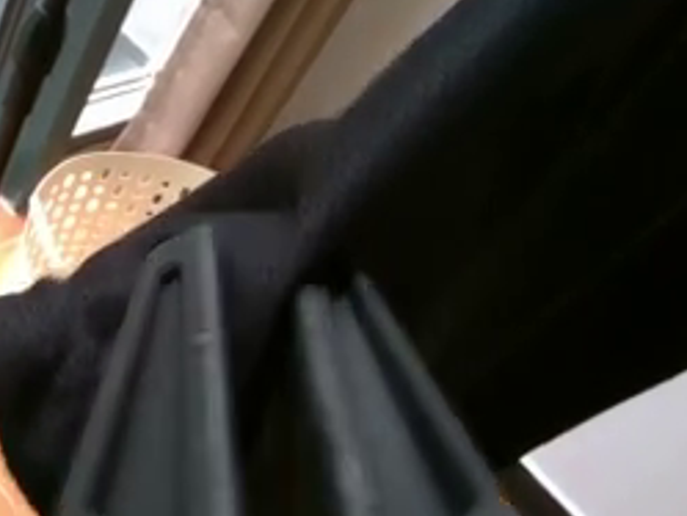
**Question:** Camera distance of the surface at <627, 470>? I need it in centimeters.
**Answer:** Roughly 162.4 cm

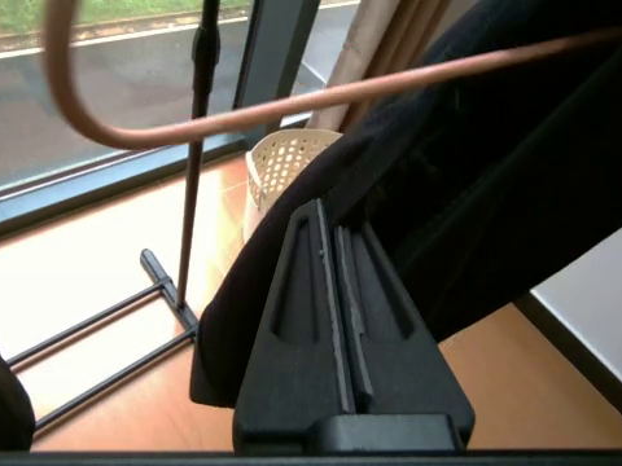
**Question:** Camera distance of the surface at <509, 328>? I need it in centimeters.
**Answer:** Roughly 141.5 cm

